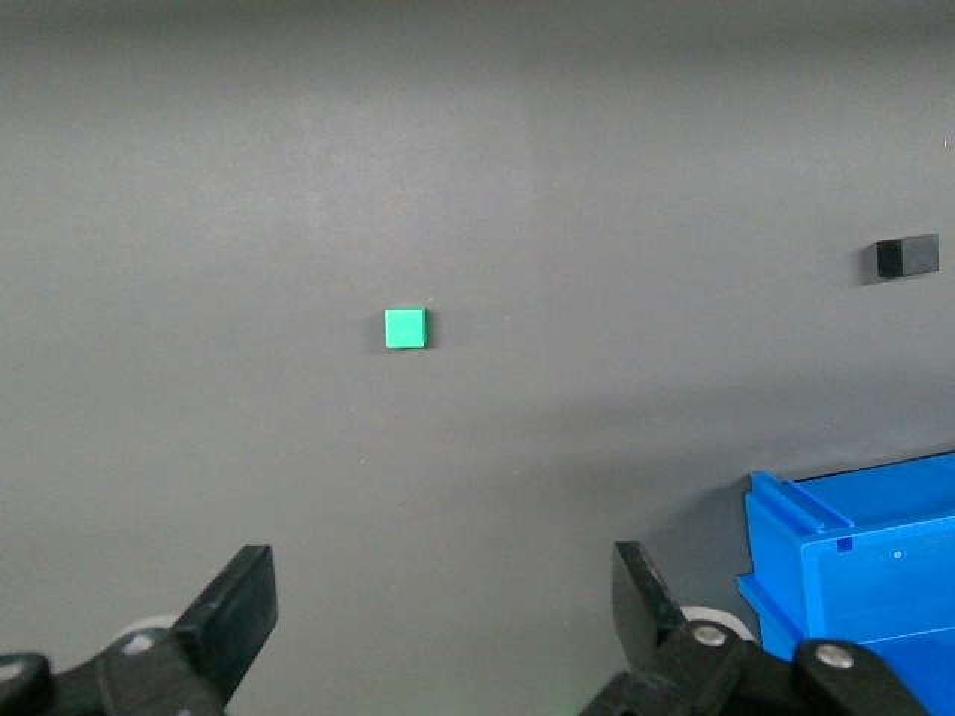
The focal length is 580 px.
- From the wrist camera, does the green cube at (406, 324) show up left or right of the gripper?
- Going by the photo, left.
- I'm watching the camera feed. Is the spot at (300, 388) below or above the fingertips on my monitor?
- The spot at (300, 388) appears above the fingertips in the frame.
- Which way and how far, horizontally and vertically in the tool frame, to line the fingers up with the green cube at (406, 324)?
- It's 6.3 centimeters to the left and 6.6 centimeters up.
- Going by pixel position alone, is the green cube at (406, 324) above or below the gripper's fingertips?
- The green cube at (406, 324) appears above the gripper's fingertips in the picture.
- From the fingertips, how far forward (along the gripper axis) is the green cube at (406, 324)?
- The green cube at (406, 324) is 39.8 centimeters ahead.
